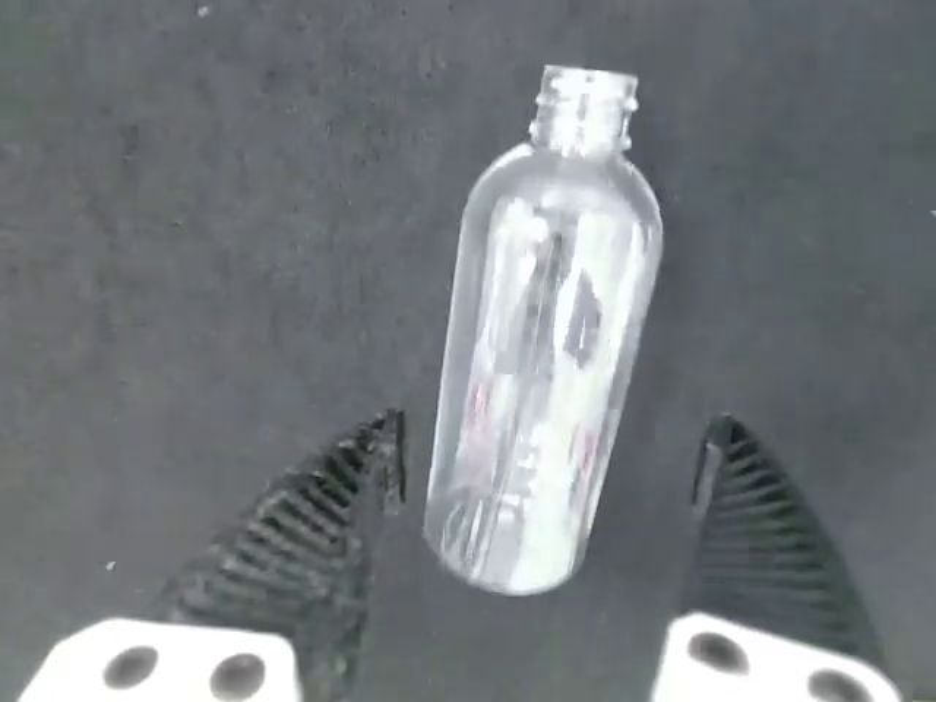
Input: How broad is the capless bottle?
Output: 43 mm
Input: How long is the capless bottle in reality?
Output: 116 mm
